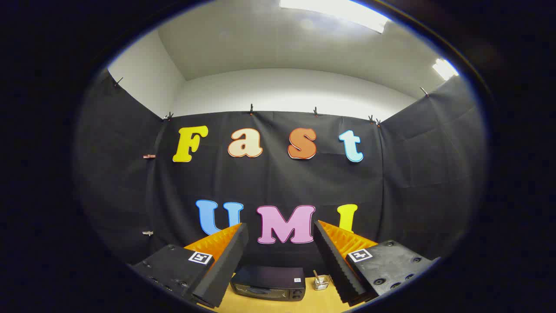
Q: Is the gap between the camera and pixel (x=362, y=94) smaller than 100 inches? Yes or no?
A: Yes.
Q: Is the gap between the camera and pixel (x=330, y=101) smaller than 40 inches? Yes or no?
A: No.
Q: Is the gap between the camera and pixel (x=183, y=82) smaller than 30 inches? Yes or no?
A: No.
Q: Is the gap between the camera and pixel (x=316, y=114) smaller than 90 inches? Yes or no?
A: Yes.
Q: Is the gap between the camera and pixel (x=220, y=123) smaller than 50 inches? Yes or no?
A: Yes.
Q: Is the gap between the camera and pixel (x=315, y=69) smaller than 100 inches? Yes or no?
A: Yes.
